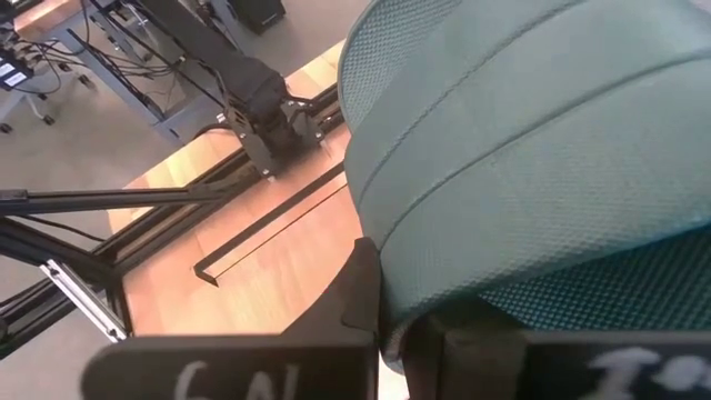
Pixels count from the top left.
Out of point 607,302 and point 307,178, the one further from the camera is point 307,178.
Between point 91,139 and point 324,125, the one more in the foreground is point 324,125.
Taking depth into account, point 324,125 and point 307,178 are 0.11 meters apart.
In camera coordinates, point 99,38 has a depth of 1.53 meters.
